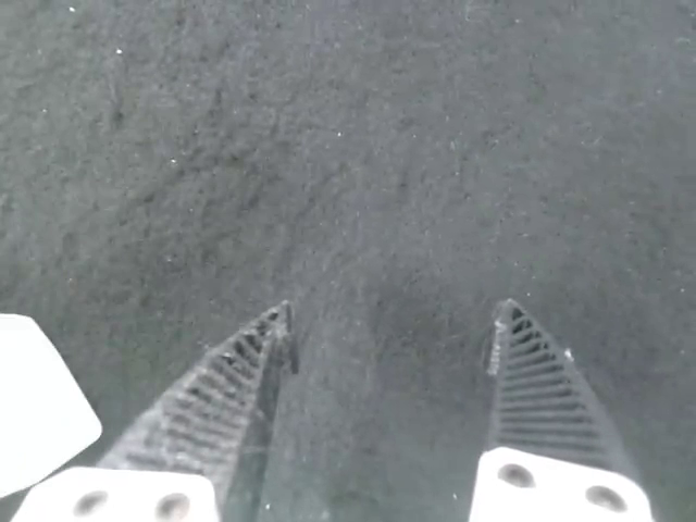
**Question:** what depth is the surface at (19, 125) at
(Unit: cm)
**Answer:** 17.7 cm

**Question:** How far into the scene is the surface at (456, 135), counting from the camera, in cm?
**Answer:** 17.8 cm

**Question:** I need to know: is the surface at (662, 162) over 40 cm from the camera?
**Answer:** nope

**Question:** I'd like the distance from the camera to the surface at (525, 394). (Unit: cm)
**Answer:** 9.7 cm

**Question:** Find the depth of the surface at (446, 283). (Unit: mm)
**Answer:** 171 mm

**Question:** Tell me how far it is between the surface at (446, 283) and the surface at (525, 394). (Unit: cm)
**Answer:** 7.7 cm

